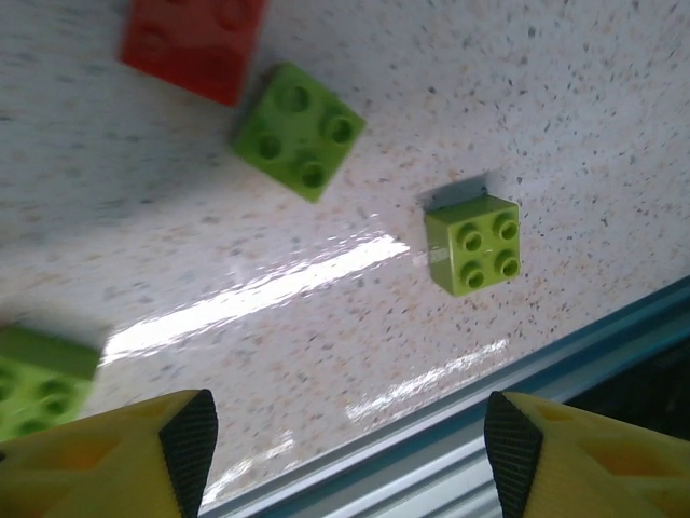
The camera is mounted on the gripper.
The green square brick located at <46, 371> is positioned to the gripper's left.
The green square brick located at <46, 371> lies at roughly 13 centimeters from the camera.
